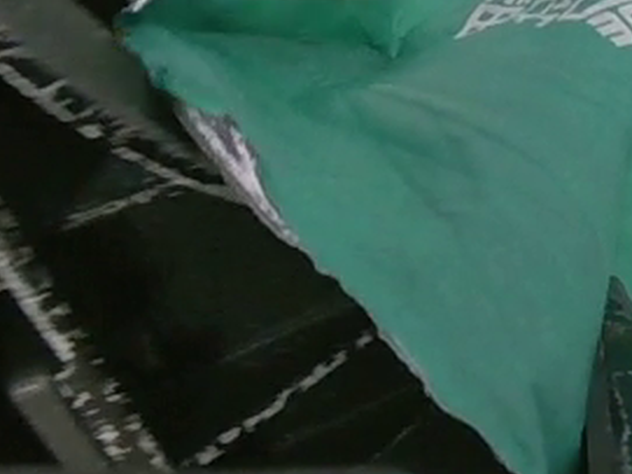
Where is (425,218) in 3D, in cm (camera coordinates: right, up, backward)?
(1.2, 0.2, -10.9)

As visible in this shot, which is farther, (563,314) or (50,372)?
(50,372)

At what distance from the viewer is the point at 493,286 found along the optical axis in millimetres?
100

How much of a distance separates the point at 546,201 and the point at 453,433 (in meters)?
0.03

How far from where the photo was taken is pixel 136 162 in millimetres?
120

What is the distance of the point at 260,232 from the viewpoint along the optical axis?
0.14 m

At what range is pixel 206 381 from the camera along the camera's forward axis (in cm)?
14.5

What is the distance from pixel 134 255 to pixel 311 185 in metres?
0.03

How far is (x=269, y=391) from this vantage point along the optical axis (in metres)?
0.14

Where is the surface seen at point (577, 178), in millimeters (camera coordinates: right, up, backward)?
(29, 6, -110)

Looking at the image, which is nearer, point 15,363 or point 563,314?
point 563,314

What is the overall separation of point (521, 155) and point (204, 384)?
0.06 metres

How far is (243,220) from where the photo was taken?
134 mm

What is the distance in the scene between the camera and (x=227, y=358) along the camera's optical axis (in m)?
0.15

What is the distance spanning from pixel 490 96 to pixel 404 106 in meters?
0.01

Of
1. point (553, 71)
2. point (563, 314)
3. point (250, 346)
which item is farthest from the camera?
point (250, 346)

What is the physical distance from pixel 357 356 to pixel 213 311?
0.83 inches

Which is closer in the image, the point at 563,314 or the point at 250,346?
the point at 563,314

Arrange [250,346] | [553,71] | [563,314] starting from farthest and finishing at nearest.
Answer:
[250,346] → [553,71] → [563,314]

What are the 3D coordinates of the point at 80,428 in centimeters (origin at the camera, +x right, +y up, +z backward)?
(-2.6, -2.2, -12.9)

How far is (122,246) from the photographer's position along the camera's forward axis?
0.13 m

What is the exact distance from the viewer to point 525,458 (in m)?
0.08
